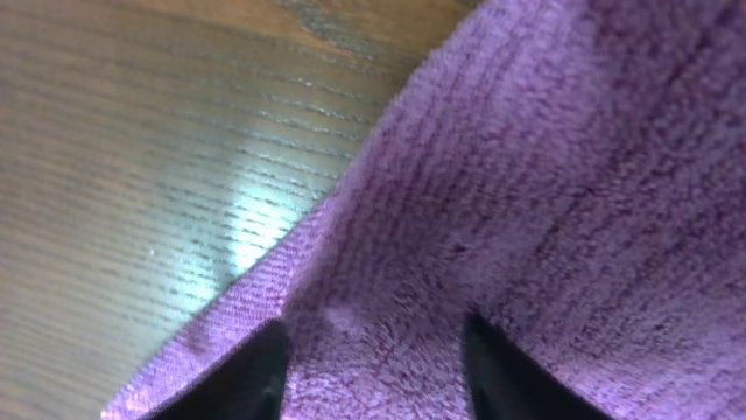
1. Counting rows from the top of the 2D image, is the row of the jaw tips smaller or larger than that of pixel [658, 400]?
smaller
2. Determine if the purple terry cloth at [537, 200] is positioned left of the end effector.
no
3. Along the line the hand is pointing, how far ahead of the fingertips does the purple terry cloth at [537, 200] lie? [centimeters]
around 0.9cm
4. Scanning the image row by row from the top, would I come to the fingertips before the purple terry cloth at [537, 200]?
no
